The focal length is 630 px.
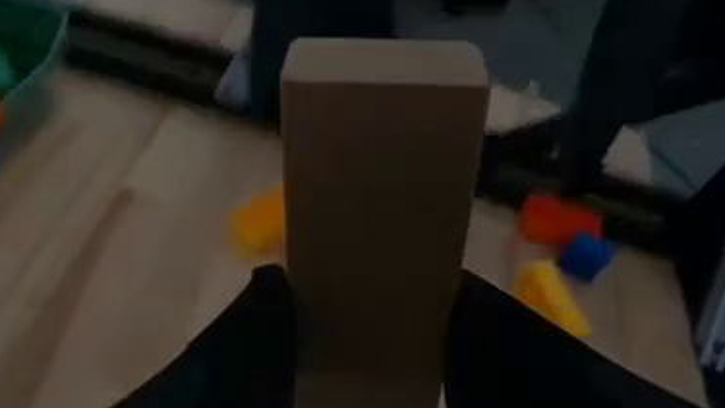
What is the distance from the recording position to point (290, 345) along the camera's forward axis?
0.283ft

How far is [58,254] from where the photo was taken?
42.2cm

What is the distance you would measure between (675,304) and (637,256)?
0.170 ft

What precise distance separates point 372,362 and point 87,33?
56.8cm

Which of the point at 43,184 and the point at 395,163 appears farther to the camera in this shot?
the point at 43,184

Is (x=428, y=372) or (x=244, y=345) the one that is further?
(x=428, y=372)

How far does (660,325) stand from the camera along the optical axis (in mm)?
526

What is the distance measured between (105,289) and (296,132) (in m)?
0.380

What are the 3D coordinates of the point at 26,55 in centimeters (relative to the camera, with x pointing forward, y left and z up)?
(47.0, 26.4, 11.7)

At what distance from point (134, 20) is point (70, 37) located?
0.078 meters

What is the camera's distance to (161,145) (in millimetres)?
516

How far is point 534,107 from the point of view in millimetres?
693

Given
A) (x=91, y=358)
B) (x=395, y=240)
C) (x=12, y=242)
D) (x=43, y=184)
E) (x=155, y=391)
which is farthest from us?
(x=43, y=184)

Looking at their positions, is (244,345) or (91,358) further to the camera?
(91,358)

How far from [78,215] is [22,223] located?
38 millimetres

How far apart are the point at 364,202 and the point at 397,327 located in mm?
25

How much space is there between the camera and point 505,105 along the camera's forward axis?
0.680 meters

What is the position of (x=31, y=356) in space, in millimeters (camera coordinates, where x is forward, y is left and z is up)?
(369, 203, -94)

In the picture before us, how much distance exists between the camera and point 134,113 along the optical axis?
53.5 centimetres

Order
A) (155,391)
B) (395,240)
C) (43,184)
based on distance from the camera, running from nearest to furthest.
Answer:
1. (155,391)
2. (395,240)
3. (43,184)

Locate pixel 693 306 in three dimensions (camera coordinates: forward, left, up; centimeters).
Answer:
(54.5, -27.7, -8.6)

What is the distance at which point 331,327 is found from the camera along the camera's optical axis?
10.1 cm

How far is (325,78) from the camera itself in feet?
0.244
